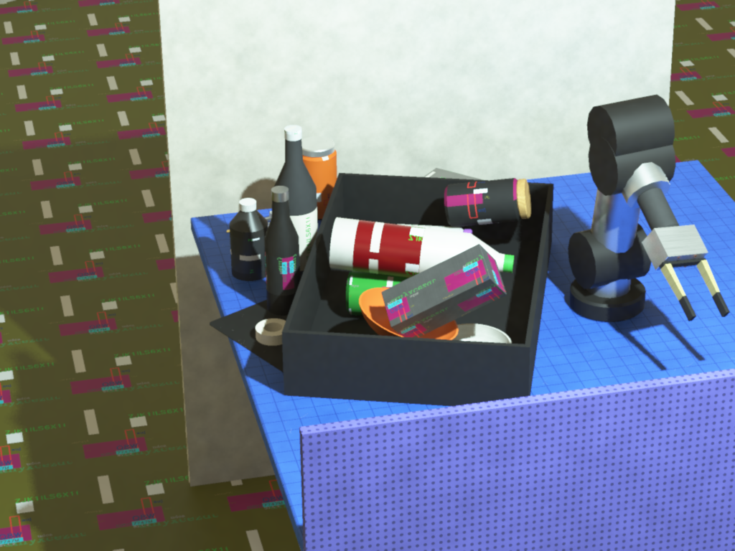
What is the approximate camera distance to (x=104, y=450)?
4.62 meters

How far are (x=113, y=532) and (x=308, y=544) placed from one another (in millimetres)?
1492

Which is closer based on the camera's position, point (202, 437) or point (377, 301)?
point (377, 301)

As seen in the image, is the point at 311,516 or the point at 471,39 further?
the point at 471,39

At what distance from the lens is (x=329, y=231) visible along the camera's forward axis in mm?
3718

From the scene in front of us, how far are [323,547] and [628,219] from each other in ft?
2.94

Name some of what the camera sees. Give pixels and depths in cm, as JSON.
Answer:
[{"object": "bottle", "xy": [281, 255], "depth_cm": 355.9}, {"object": "jar", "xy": [487, 201], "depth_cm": 370.4}]

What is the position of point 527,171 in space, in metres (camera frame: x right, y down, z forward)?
(0.334, -0.217, 4.316)

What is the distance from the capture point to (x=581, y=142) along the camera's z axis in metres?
4.31

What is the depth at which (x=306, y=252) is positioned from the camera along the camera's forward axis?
3662 millimetres

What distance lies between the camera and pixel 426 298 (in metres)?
3.36

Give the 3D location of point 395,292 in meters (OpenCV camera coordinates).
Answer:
(0.045, 0.028, 3.394)

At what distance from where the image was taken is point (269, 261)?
140.71 inches

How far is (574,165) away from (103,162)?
2017 millimetres

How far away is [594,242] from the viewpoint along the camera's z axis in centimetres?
353.5

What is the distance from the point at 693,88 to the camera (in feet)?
20.91

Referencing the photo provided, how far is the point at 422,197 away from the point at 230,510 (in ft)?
3.11

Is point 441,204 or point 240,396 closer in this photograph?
point 441,204
